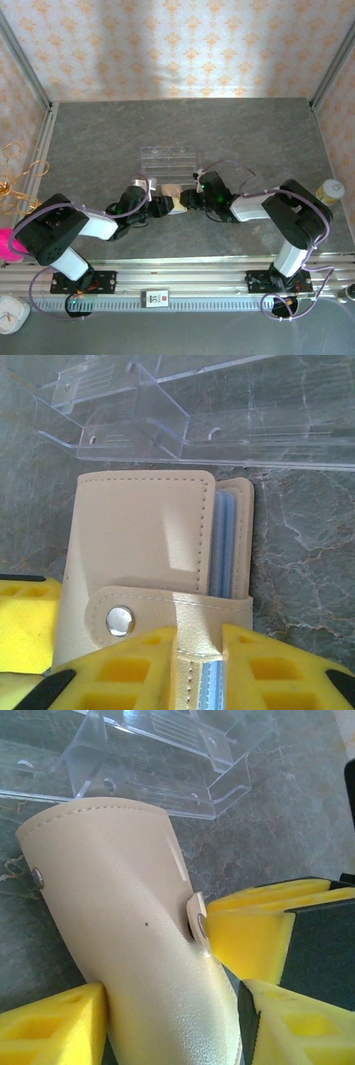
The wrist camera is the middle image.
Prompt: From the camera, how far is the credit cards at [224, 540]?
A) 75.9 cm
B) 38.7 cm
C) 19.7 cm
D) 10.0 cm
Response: D) 10.0 cm

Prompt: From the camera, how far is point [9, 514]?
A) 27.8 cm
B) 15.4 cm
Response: A) 27.8 cm

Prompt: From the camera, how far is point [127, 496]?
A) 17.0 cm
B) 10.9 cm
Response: B) 10.9 cm

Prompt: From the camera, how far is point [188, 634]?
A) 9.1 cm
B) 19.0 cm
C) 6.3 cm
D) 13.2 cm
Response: A) 9.1 cm

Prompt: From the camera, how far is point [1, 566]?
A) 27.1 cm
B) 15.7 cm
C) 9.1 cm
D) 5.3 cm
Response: A) 27.1 cm

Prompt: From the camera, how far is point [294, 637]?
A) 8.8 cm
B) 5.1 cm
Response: A) 8.8 cm

